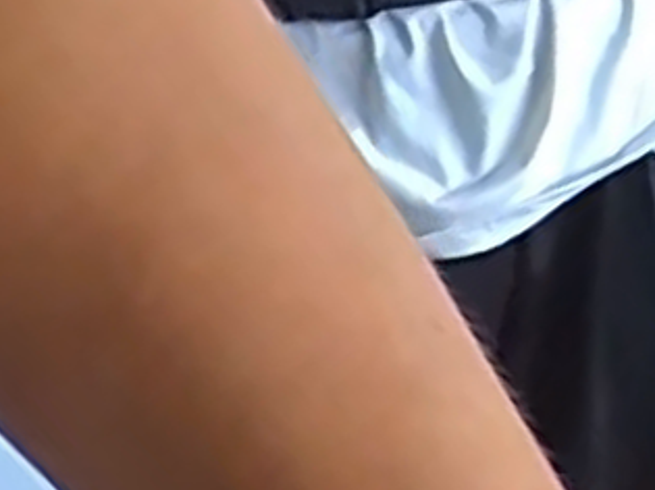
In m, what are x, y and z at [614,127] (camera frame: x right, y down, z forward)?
(0.170, -0.071, 0.855)

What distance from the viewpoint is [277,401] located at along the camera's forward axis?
19.8 cm

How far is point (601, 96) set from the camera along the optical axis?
2.799 feet

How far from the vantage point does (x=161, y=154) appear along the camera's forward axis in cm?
21.5

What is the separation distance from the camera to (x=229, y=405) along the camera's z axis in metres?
0.199

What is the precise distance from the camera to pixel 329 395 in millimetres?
197

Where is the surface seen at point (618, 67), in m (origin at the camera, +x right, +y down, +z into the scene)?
(0.171, -0.106, 0.851)

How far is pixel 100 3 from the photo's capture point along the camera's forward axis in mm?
226

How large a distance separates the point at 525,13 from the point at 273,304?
636 mm

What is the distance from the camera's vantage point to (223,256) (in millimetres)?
208

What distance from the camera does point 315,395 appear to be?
198mm

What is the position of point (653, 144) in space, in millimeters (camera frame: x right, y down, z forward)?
(196, -62, 864)

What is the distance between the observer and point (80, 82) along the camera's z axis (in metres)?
0.220
